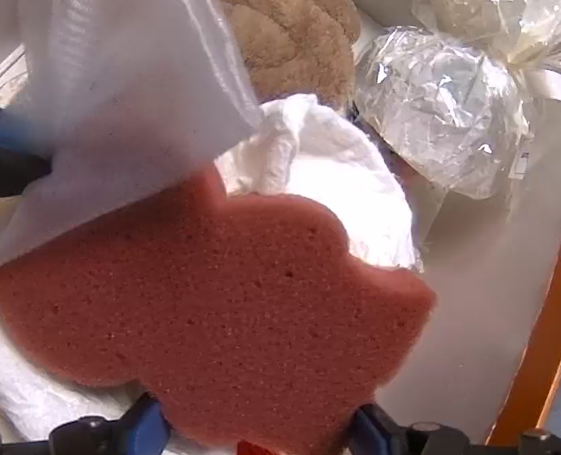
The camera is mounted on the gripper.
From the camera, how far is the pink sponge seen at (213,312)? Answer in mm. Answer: Approximately 128 mm
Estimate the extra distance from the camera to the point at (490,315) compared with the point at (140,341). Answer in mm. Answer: Approximately 30 mm
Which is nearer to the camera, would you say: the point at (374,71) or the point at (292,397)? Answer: The point at (292,397)
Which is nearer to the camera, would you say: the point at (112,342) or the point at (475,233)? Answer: The point at (112,342)
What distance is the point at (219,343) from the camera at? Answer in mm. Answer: Approximately 129 mm
